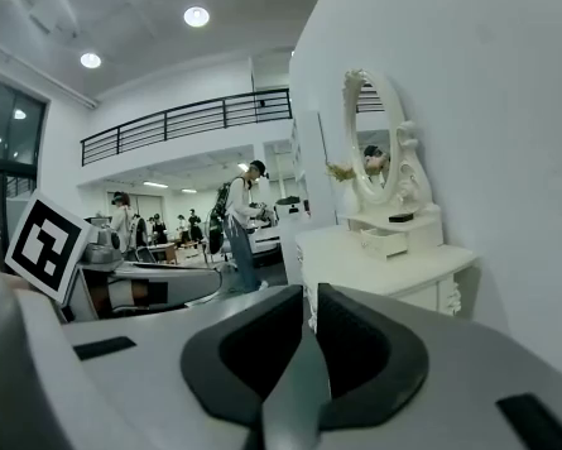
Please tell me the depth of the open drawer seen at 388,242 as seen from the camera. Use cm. Around 50.5 cm.
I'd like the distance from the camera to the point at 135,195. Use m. Around 5.865 m.
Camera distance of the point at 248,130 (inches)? Around 155.4 in.
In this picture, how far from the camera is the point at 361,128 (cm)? Around 94.3 cm.
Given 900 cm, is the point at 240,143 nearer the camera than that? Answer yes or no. Yes.
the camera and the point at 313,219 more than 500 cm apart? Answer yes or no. No.
